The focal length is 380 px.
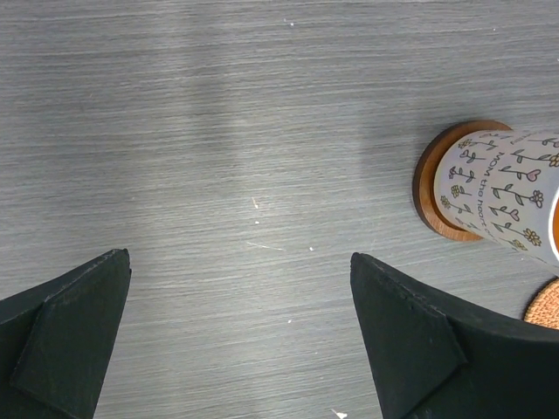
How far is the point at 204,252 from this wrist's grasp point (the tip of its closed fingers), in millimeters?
183

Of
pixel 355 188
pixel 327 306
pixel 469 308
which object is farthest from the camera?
pixel 327 306

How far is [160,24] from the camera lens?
27.5 centimetres

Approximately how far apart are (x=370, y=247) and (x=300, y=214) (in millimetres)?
76

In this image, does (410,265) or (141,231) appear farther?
(410,265)

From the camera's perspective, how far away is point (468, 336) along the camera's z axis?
0.07 meters

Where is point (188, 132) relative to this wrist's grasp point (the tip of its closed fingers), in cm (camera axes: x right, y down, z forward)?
(-5.7, -8.1, 14.9)

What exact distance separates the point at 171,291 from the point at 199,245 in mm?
49

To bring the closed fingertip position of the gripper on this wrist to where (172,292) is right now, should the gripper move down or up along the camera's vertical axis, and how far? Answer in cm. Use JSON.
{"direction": "down", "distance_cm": 5.5}

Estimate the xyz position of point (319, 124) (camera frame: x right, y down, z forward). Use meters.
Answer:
(0.032, -0.071, 0.319)

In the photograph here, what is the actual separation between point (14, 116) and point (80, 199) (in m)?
0.08

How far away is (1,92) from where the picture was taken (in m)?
0.26

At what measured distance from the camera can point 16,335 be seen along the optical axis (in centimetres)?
7.1

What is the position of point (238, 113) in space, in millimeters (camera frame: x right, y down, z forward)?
(-33, -77, 303)

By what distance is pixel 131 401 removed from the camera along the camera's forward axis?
1.119ft

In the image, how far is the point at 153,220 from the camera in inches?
12.10

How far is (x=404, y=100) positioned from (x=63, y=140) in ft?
0.92

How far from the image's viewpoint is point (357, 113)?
0.33m

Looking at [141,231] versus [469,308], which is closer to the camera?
[469,308]

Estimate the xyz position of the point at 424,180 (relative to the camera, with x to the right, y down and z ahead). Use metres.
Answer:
(0.126, -0.025, 0.341)

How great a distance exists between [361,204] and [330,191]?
1.25 inches

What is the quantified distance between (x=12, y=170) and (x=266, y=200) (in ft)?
0.67

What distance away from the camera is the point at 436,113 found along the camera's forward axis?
34.0 cm

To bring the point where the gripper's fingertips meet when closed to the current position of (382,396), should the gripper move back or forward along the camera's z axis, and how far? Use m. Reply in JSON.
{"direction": "back", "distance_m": 0.031}

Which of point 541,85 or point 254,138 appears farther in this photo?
point 541,85

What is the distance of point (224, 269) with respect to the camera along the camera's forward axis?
331 mm

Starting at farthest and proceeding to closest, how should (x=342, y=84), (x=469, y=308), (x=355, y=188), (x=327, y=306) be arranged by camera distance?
(x=327, y=306), (x=355, y=188), (x=342, y=84), (x=469, y=308)
